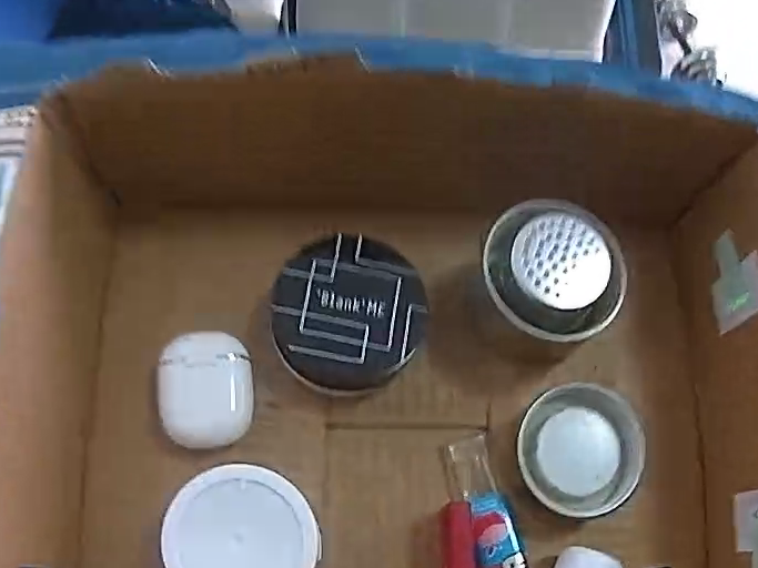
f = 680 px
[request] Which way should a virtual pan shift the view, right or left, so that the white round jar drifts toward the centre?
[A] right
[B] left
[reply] [B]
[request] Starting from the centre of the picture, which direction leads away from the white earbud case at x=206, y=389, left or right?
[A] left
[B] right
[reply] [B]
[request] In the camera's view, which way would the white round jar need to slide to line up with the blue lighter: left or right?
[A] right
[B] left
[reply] [A]
